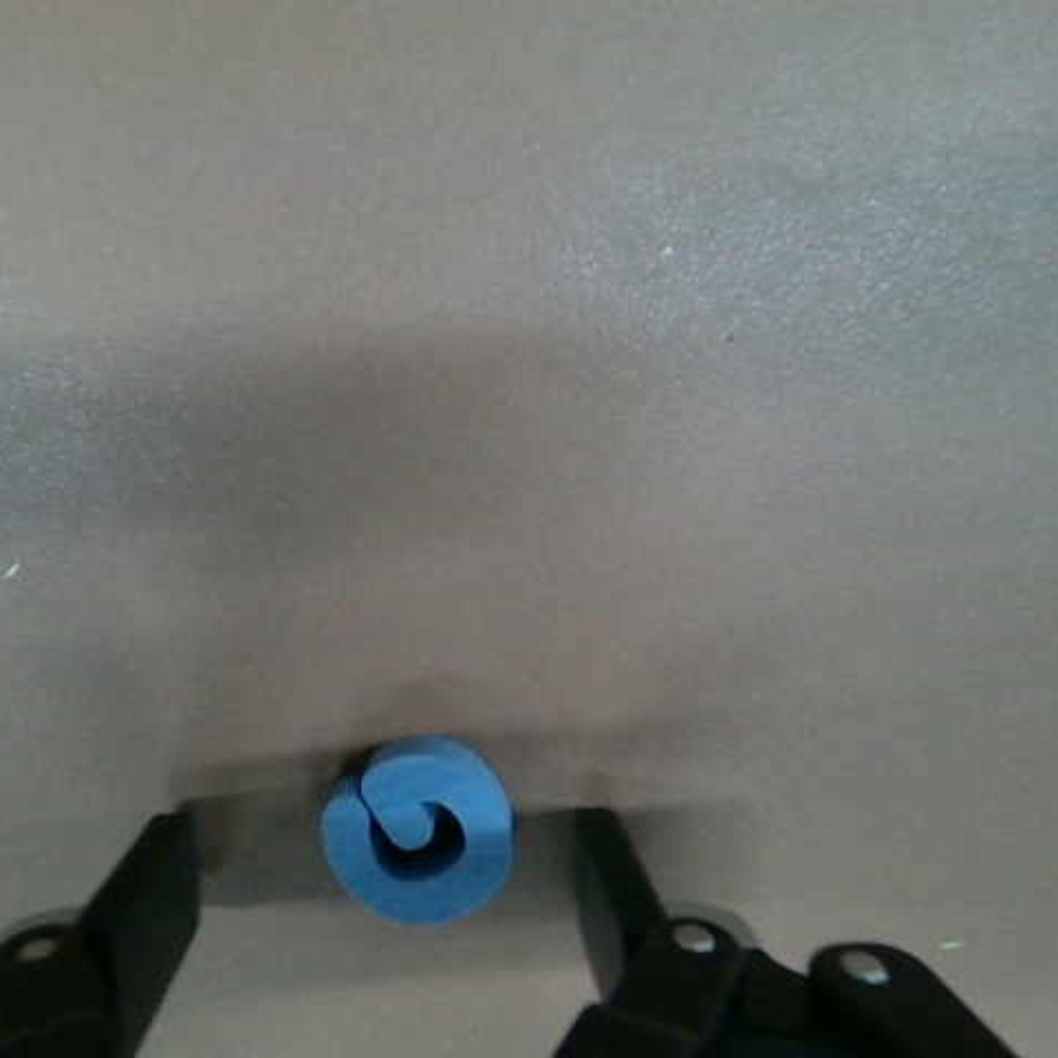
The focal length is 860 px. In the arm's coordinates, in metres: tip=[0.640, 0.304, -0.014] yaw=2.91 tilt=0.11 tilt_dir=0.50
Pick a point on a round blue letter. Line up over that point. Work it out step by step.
Round blue letter: pixel (415, 827)
Spot straight below the gripper: (383, 842)
Offset right in the picture ≈ 0.007 m
Offset up in the picture ≈ 0.013 m
Picture right, in the arm's axes = (cos(yaw), sin(yaw)) = (cos(2.91), sin(2.91)) = (-0.973, 0.230)
Picture up, in the arm's axes = (-sin(yaw), cos(yaw)) = (-0.230, -0.973)
Move = offset right · picture right + offset up · picture up = 0.007 · (-0.973, 0.230) + 0.013 · (-0.230, -0.973) = (-0.010, -0.011) m
Target = tip + move = (0.640, 0.304) + (-0.010, -0.011) = (0.630, 0.293) m
Length of the move = √((-0.010)² + (-0.011)²) = 0.015 m
Lined up already (within 0.02 m)? 0.015 < 0.02, so yes
